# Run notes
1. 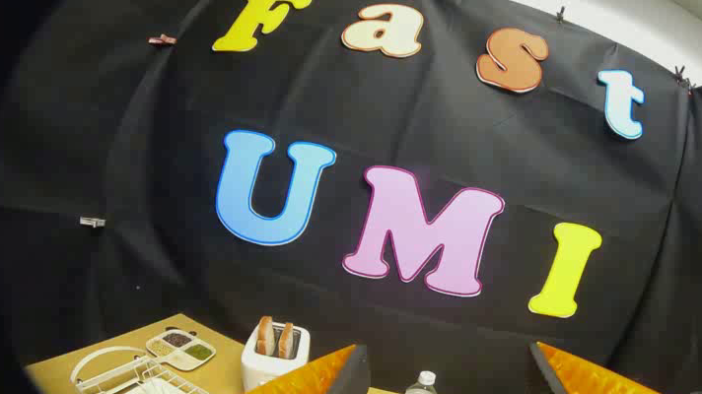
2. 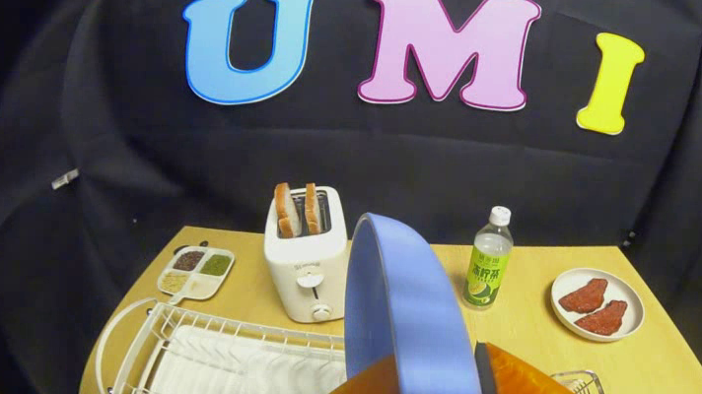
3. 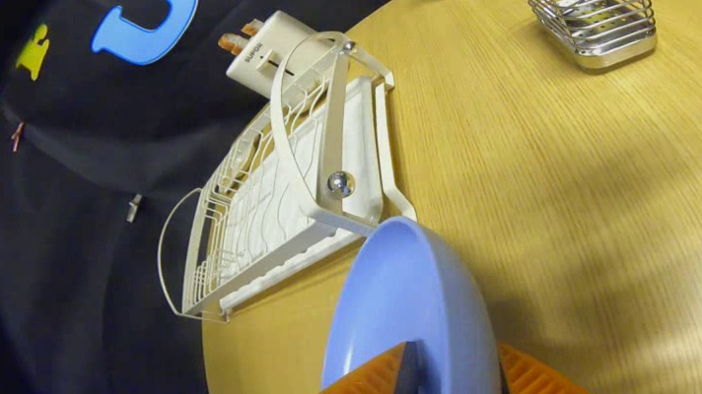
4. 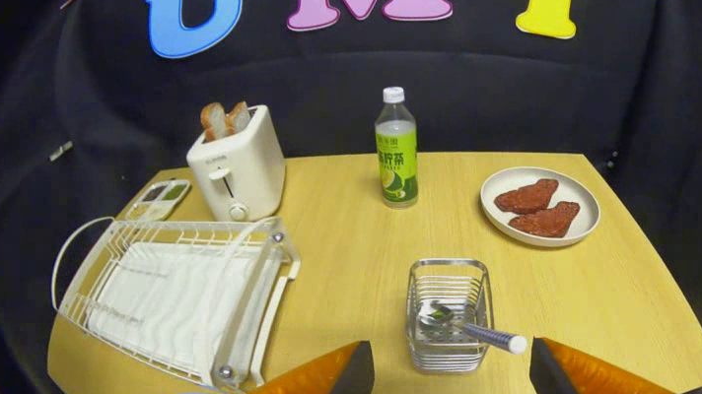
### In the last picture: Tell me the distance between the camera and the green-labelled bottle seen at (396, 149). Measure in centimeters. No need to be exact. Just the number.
45

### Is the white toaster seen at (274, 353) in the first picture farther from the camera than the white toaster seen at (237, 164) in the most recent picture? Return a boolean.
True

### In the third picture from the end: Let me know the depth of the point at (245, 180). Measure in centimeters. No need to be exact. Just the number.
72

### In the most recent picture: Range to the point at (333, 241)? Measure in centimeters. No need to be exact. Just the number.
47

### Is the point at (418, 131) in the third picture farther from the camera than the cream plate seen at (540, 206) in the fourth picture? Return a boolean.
False

